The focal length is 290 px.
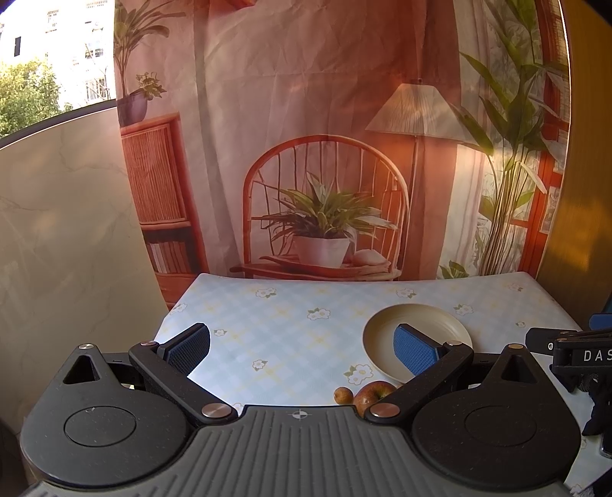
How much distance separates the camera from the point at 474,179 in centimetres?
59.4

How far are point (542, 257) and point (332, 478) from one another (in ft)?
3.21

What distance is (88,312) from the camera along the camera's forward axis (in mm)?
830

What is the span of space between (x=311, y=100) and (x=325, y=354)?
50.3cm

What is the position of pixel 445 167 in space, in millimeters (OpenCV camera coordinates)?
(341, -215, 587)

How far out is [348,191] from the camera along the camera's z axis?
641 mm

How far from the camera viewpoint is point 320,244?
717 mm

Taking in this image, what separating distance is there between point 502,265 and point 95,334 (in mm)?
1417

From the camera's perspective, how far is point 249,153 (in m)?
0.62

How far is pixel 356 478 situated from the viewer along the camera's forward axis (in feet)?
0.13

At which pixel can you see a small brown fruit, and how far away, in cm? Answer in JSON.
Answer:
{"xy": [342, 395], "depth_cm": 36.5}

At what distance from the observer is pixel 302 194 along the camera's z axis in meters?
0.66

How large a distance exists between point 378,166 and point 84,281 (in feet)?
3.25

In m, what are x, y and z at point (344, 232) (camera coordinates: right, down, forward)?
(0.108, -0.064, 0.693)

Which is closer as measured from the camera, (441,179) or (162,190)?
(441,179)

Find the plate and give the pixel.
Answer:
[417, 325]

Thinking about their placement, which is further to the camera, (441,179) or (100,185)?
(100,185)

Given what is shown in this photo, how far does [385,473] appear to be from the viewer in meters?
0.04
